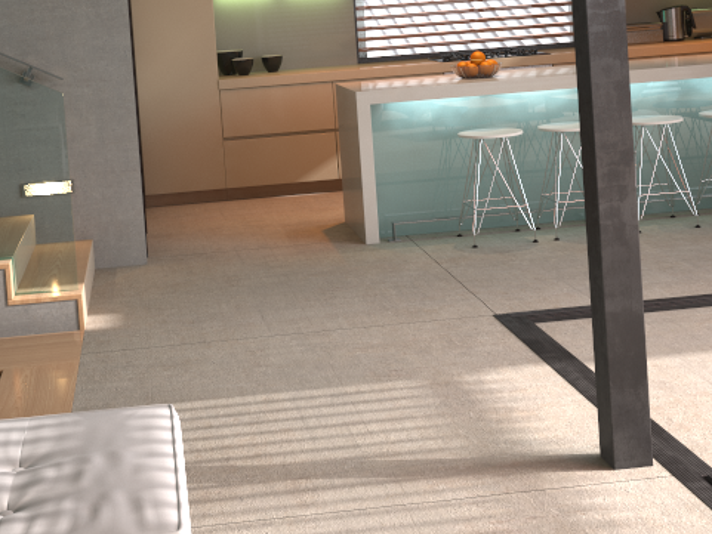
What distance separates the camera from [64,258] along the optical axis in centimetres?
619

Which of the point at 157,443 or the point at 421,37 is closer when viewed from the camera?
the point at 157,443

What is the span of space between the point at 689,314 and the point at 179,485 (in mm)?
3414

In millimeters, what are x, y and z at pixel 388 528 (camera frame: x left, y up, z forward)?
(-85, -717, 3839)

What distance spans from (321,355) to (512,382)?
0.87 metres

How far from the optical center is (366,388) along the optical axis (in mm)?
5097

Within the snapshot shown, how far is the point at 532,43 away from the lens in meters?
10.6

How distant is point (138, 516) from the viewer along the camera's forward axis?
2934mm

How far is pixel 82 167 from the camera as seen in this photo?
743cm

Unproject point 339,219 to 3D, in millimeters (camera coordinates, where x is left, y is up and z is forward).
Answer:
(107, 310, 8642)

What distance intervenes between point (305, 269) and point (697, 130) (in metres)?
2.69

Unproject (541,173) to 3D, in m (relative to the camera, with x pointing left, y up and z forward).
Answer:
(-1.12, 0.57, 8.05)

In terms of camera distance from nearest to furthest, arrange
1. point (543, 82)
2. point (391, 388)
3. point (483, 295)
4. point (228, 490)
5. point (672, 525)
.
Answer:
point (672, 525) → point (228, 490) → point (391, 388) → point (483, 295) → point (543, 82)

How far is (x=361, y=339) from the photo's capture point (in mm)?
5769

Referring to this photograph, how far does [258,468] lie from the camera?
434cm

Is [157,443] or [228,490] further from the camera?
[228,490]

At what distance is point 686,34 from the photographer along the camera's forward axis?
10.6 meters

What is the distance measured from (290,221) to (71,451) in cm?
538

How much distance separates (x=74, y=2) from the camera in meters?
7.23

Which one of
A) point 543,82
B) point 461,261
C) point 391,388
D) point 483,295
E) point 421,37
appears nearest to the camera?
point 391,388

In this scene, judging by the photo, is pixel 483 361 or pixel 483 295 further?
pixel 483 295

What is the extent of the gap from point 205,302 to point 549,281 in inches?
67.0

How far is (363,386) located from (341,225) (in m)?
3.39
